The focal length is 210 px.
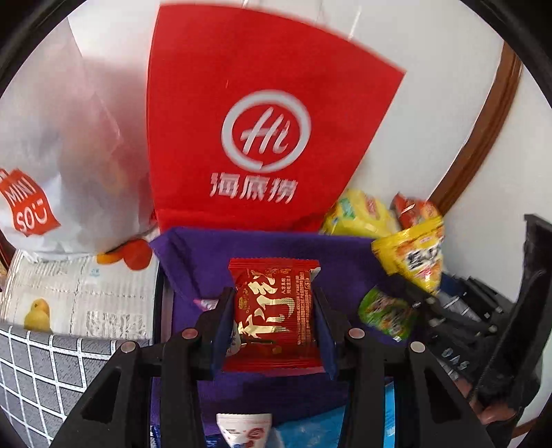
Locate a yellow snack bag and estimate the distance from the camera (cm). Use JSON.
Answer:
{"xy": [414, 255], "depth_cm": 14.7}

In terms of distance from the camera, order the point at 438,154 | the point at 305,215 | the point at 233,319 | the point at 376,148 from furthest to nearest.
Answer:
the point at 438,154 > the point at 376,148 > the point at 305,215 > the point at 233,319

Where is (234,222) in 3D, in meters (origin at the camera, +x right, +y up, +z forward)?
(-0.045, 0.021, 0.256)

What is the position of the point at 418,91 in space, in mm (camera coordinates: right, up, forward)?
(273, 275, 248)

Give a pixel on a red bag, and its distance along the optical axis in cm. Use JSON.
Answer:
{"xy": [262, 114], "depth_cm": 16.4}

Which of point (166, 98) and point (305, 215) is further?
point (305, 215)

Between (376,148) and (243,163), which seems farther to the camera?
(376,148)

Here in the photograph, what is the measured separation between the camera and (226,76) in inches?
5.07

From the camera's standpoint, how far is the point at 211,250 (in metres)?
0.244

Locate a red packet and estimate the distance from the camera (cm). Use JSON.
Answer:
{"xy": [275, 311], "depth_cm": 10.1}

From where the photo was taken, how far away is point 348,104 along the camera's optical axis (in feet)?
0.533

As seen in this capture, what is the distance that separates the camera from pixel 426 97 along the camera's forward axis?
0.257 meters

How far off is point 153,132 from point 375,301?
1.021 feet

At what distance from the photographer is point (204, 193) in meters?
0.219

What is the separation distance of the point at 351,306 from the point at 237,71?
0.288 m

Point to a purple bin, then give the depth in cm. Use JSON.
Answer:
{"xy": [262, 248], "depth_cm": 26.3}

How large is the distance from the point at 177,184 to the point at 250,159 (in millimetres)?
81

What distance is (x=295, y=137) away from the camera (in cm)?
18.8

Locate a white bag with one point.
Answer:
[69,155]

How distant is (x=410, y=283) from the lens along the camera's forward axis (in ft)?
0.470

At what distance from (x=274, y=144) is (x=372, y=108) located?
0.109 meters

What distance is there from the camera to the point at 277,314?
10.1 cm
